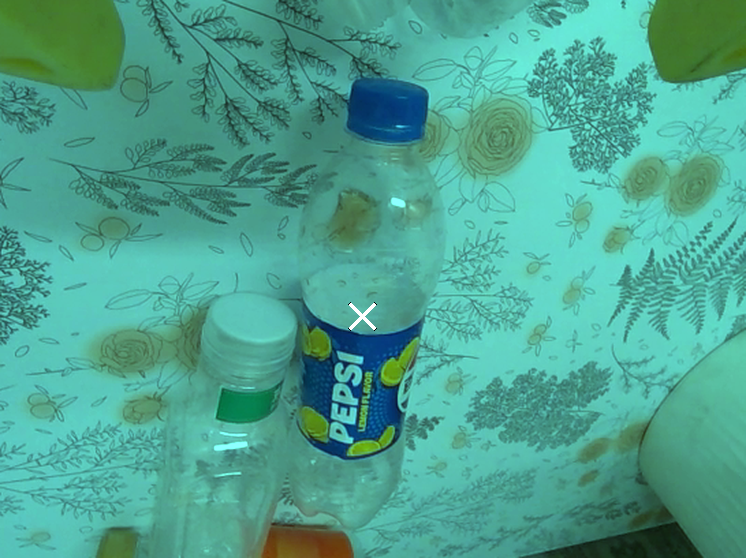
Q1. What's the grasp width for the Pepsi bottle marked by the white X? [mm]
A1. 52 mm

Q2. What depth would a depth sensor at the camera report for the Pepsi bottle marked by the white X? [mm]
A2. 217 mm

